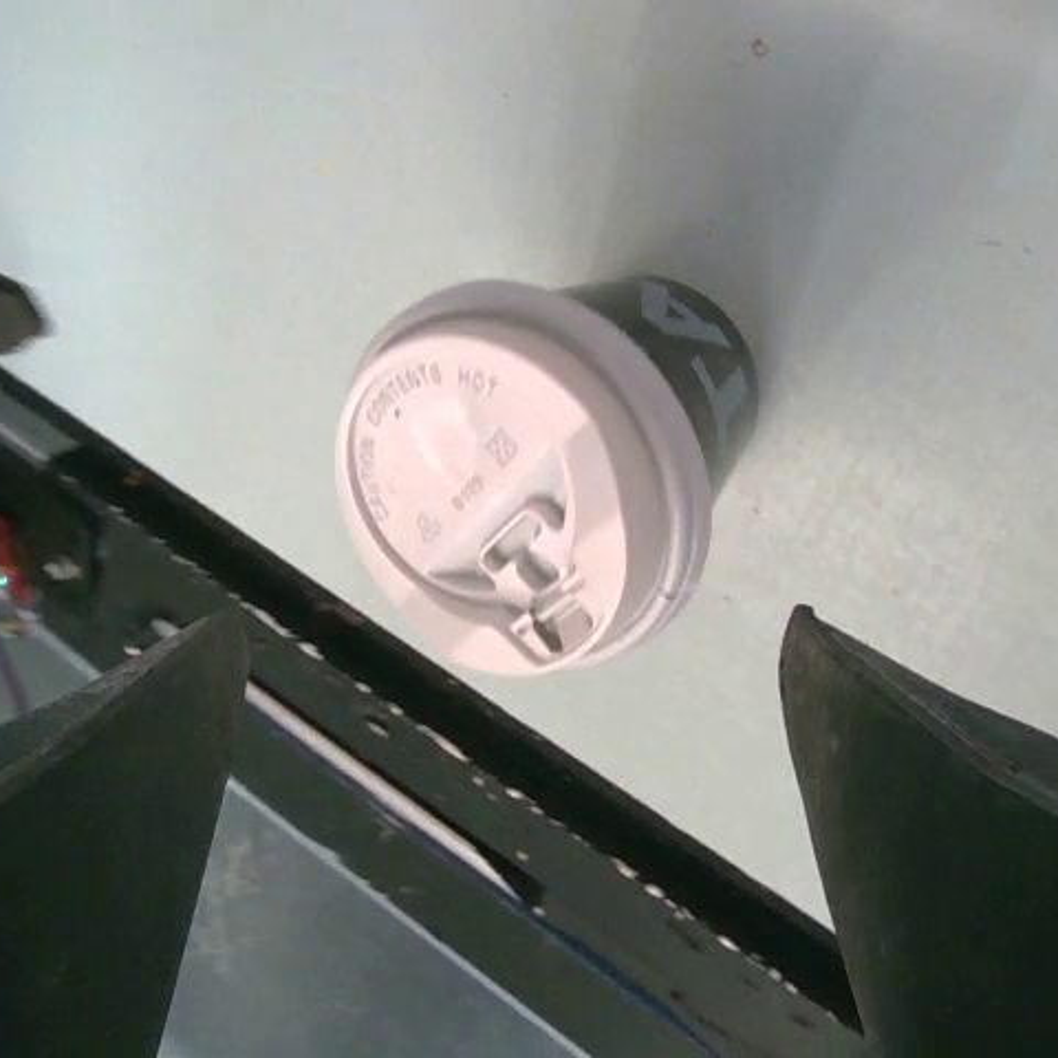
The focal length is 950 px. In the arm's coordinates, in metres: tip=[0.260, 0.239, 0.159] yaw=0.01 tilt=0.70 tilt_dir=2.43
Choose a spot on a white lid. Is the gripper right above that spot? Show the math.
White lid: at (521, 519)
Spot straight below the gripper: (643, 523)
Offset right in the picture ≈ -0.028 m
Offset up in the picture ≈ -0.007 m
Picture right, in the arm's axes = (cos(yaw), sin(yaw)) = (cos(0.01), sin(0.01)) = (1.000, 0.010)
Picture up, in the arm's axes = (-sin(yaw), cos(yaw)) = (-0.010, 1.000)
Move = offset right × picture right + offset up × picture up = -0.028 × (1.000, 0.010) + (-0.007) × (-0.010, 1.000) = (-0.028, -0.007) m
Target = tip + move = (0.260, 0.239) + (-0.028, -0.007) = (0.232, 0.232) m
Length of the move = √((-0.028)² + (-0.007)²) = 0.029 m
Lined up (within 0.02 m)? 0.029 ≥ 0.02, so no
